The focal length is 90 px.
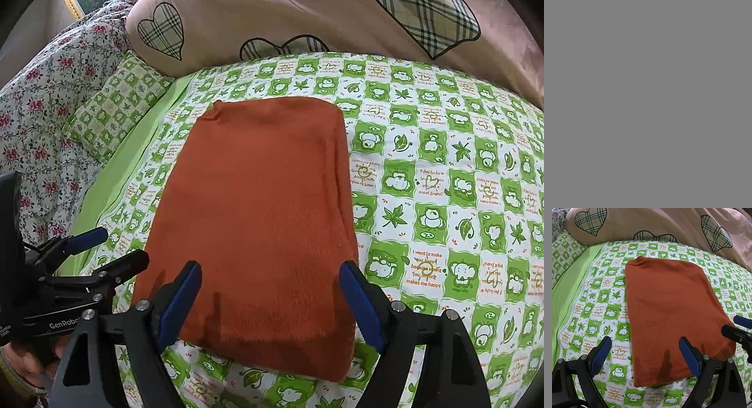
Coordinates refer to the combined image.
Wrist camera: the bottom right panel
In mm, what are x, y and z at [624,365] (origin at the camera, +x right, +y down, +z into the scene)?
(-53, 113, 157)

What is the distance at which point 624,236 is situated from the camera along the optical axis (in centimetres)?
33.1

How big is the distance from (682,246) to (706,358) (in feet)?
1.358

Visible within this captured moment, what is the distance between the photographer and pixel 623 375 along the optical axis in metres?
0.145

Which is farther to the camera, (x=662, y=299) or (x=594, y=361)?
(x=662, y=299)

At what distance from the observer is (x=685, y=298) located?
0.203 metres

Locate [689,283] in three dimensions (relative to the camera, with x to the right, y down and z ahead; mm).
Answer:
(98, -65, 229)

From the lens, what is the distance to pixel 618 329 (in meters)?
0.196

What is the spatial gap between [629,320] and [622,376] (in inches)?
4.55

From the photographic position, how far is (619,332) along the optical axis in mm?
193

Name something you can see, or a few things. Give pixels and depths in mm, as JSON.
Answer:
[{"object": "green-and-white cartoon-print bedsheet", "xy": [597, 300], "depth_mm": 230}, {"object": "rectangle", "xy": [671, 306], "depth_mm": 190}]

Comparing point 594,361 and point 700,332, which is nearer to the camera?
point 594,361

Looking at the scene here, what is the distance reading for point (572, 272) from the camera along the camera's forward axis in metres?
0.288

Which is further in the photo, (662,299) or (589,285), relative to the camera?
(589,285)

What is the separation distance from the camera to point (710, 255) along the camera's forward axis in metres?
0.333

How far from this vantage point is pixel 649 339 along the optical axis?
15.4cm

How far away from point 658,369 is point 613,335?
11.9cm

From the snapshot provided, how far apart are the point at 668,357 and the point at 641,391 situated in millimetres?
90
